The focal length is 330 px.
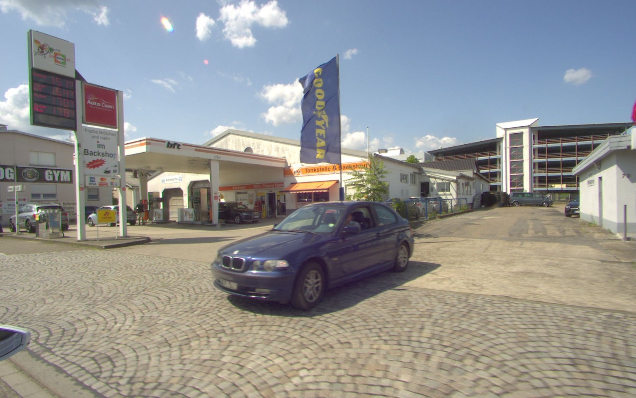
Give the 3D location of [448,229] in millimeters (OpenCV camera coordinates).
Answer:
(5848, 1062, 14655)

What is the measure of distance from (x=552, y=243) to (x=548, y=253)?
6.91 ft

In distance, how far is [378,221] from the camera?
5.83 metres

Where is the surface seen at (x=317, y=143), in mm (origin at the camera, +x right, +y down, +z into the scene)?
(-18, -1948, 10632)

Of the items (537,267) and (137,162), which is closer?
(537,267)

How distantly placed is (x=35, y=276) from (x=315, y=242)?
651cm

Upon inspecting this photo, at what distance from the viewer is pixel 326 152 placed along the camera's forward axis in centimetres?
1071

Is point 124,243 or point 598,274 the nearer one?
point 598,274

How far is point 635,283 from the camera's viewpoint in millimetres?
5514

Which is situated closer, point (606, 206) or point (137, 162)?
point (606, 206)

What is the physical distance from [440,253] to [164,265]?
7055 mm

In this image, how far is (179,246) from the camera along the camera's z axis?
11.5 m

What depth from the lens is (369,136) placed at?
23.4 m

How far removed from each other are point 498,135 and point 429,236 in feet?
225

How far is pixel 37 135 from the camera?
30.4 metres

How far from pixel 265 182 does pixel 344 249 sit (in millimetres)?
24895

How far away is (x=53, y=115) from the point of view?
11.9 metres

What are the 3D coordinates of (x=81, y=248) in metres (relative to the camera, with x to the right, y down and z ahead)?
(-7.93, 1.39, 10.88)

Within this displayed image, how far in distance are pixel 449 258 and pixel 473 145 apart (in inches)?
2823

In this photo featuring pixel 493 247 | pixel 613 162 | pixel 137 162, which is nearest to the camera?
pixel 493 247

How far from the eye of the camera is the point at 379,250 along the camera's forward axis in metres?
5.56

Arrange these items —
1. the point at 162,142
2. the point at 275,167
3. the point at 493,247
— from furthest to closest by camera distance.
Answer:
the point at 275,167
the point at 162,142
the point at 493,247

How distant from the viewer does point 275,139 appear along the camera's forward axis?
2827 centimetres
